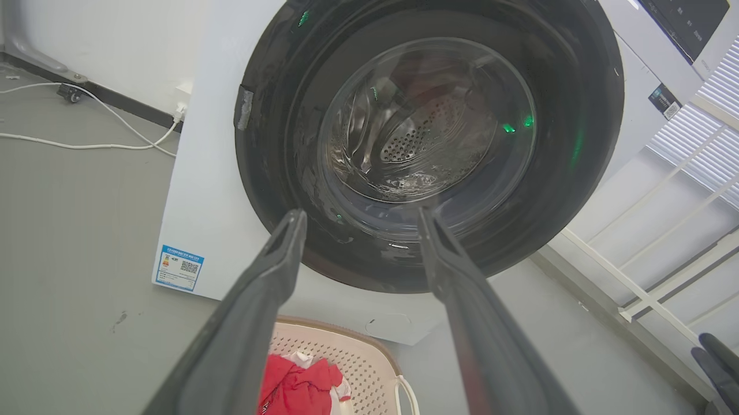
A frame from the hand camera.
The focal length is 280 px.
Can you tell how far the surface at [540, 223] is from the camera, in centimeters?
approximately 44.9 cm

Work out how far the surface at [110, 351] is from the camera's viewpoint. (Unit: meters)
approximately 0.453 m

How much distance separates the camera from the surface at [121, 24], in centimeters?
approximately 80.9 cm

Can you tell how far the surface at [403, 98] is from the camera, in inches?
approximately 15.7 in

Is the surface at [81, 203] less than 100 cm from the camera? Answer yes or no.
yes

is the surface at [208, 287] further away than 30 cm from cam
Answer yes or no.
yes

